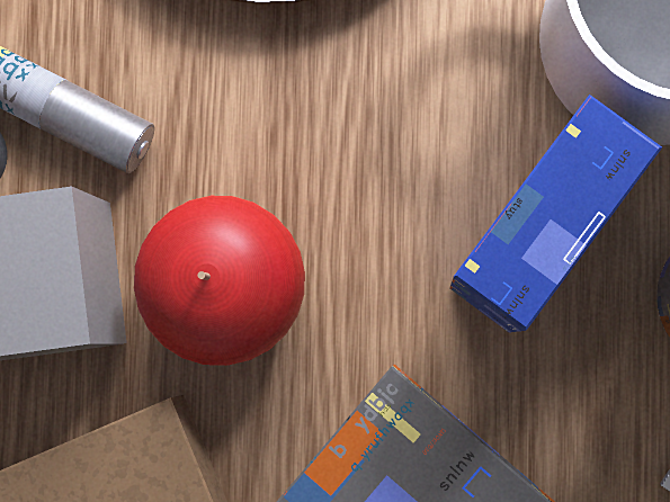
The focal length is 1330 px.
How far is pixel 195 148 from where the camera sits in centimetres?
51.1

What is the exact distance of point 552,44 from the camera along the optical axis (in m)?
0.466

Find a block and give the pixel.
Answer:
(20, 276)

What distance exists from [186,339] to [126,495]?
65 millimetres

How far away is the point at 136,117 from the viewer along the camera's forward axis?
49.8cm

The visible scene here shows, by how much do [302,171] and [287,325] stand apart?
0.223 feet

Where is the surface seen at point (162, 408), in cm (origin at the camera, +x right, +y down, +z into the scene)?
(-6.2, 5.6, 47.8)

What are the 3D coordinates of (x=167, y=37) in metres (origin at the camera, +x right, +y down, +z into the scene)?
(-0.065, -0.082, 0.514)

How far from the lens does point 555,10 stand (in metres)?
0.441

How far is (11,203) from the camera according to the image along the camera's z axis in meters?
0.459

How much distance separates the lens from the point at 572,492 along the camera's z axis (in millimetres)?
491

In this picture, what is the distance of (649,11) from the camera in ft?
1.631

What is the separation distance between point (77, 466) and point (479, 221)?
0.567 feet

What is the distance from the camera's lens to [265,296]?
454 millimetres

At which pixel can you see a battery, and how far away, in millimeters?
[59,107], 494 millimeters
